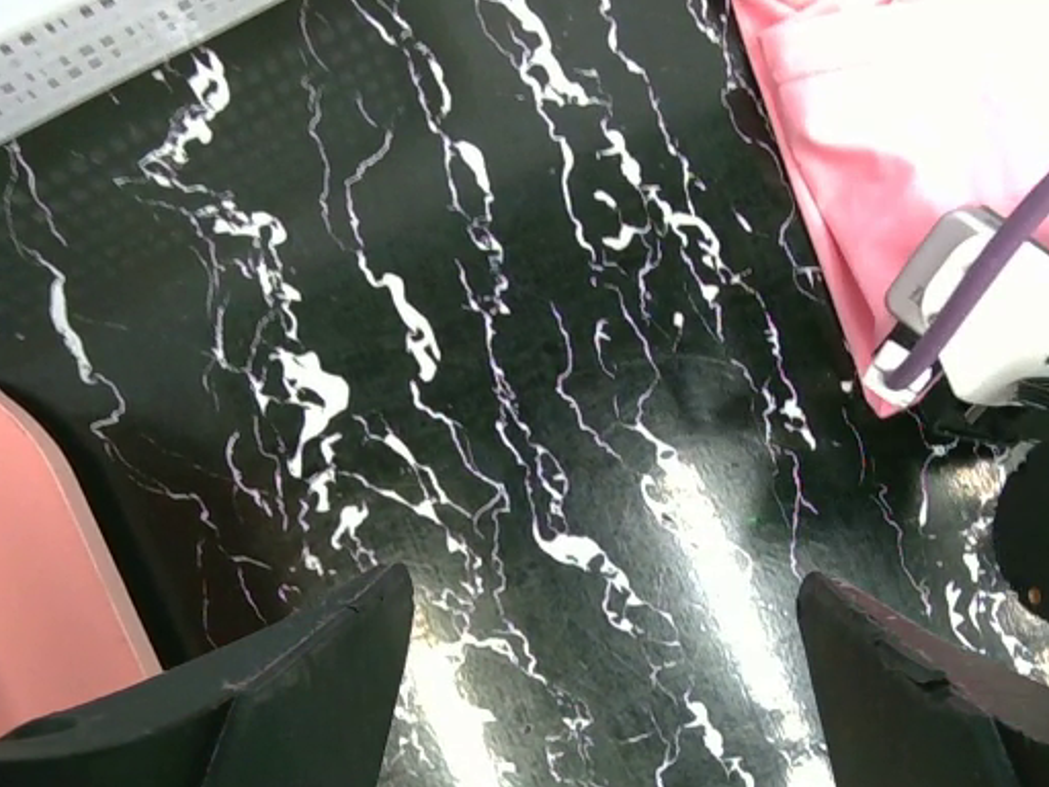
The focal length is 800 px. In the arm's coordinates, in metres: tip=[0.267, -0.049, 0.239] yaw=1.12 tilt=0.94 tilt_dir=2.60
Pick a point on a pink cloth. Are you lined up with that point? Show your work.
Pink cloth: at (920, 101)
Going straight down, the gripper lands at: (551, 561)
Gap right in the image ≈ 0.176 m
Gap up in the image ≈ 0.225 m
Image right, in the arm's axes = (cos(yaw), sin(yaw)) = (cos(1.12), sin(1.12)) = (0.436, 0.900)
Image up, in the arm's axes = (-sin(yaw), cos(yaw)) = (-0.900, 0.436)
Move = gap right × image right + gap up × image up = 0.176 × (0.436, 0.900) + 0.225 × (-0.900, 0.436) = (-0.126, 0.257) m
Goal = tip + move = (0.267, -0.049) + (-0.126, 0.257) = (0.141, 0.208) m
Length of the move = √((-0.126)² + 0.257²) = 0.286 m
Lined up (within 0.02 m)? 0.286 ≥ 0.02, so no
